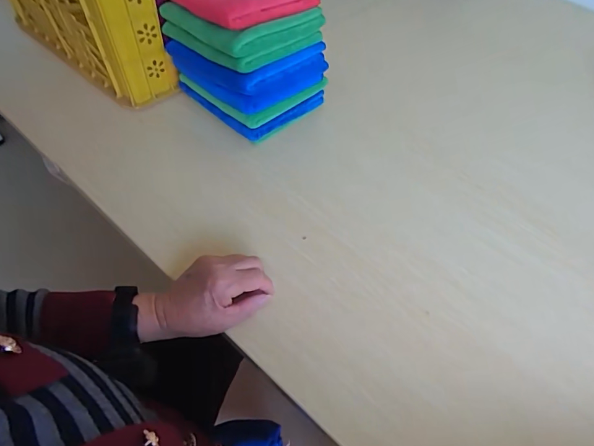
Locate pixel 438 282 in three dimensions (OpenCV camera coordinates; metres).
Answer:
(0.179, 0.076, 0.493)

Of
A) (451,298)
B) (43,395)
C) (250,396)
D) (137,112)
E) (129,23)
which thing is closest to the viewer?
(43,395)

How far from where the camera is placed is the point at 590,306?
1.571ft

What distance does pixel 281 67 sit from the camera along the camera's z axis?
58.1 cm

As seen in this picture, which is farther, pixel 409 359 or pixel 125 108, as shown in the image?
pixel 125 108

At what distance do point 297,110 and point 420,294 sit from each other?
1.147ft

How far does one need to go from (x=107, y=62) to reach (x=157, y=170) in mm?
186

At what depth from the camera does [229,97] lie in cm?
58.1

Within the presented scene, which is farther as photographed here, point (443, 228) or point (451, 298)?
point (443, 228)

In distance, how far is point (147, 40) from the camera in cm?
62.8

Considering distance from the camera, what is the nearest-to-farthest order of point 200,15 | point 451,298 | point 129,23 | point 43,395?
point 43,395, point 451,298, point 200,15, point 129,23

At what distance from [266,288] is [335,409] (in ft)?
0.477

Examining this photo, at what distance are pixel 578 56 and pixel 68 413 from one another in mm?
1102

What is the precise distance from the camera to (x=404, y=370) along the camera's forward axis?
0.429 m

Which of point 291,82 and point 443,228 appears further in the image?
point 291,82

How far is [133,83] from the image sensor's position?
686mm

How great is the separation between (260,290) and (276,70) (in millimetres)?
317

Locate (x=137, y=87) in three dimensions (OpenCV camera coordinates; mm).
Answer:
(-264, -226, 692)

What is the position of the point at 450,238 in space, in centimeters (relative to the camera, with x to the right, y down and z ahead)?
(21.3, 2.1, 53.9)

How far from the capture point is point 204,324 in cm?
43.0

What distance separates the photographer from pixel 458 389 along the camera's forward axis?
0.414 m

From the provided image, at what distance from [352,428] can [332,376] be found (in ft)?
0.181

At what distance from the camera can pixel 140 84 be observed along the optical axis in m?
0.688
